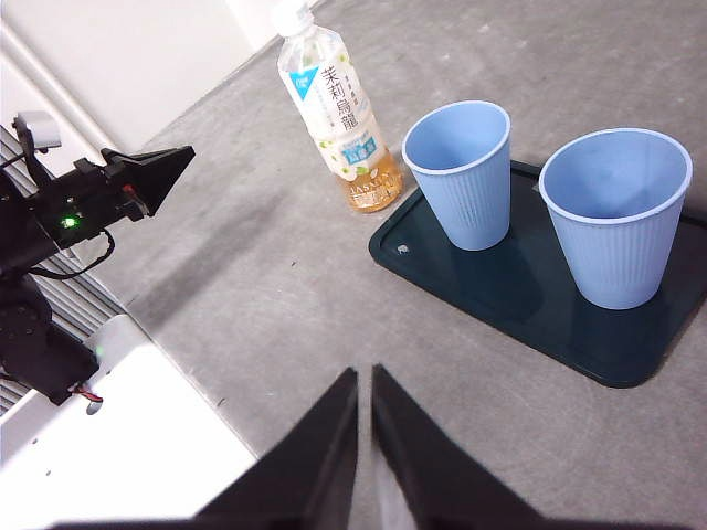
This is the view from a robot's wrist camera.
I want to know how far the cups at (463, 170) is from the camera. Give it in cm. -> 35.7
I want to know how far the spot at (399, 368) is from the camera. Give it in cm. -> 40.0
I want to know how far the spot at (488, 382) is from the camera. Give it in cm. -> 36.6
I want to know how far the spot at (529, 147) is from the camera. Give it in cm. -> 50.1
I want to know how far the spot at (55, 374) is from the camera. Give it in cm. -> 48.5
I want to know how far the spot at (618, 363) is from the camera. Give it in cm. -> 33.7
